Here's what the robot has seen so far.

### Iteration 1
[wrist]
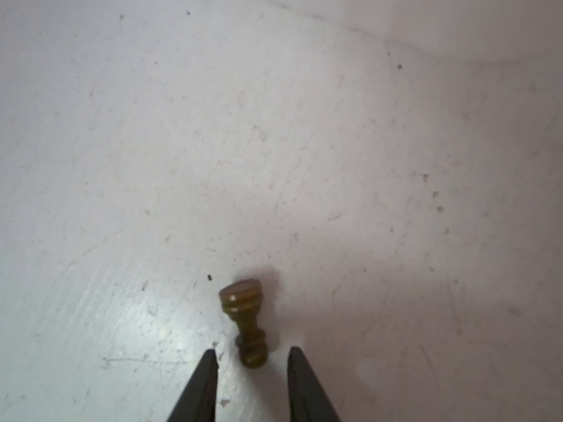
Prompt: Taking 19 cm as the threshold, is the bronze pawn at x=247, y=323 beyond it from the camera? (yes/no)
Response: no

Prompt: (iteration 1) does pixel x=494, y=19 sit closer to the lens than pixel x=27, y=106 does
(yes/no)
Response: yes


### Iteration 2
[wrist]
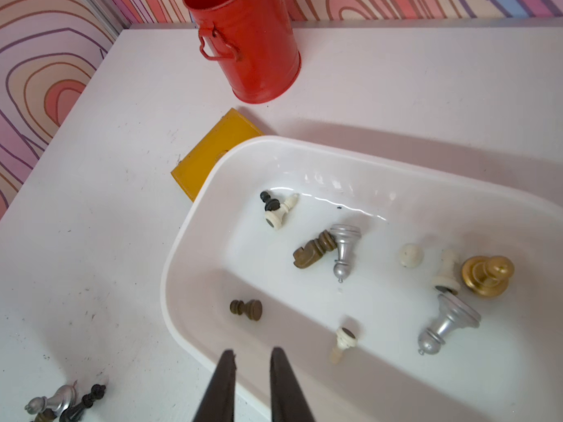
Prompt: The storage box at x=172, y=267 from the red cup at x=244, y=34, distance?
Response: 21.9 cm

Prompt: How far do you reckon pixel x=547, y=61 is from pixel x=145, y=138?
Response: 44.6 cm

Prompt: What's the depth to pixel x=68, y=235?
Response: 36.0 cm

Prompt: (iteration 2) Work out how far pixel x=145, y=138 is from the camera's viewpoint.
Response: 38.5 cm

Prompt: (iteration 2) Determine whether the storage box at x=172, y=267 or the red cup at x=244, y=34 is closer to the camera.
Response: the storage box

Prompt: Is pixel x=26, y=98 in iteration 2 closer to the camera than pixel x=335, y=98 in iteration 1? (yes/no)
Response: no

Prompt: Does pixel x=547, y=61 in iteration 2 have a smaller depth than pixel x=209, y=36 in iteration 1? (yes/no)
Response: no

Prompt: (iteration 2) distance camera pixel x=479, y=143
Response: 25.0 cm

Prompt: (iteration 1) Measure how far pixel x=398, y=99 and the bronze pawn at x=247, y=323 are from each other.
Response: 9.7 cm

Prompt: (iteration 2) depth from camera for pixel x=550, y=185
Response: 22.4 cm

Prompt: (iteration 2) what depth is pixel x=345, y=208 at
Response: 25.8 cm

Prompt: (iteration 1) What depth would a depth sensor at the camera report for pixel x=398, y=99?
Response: 10.9 cm

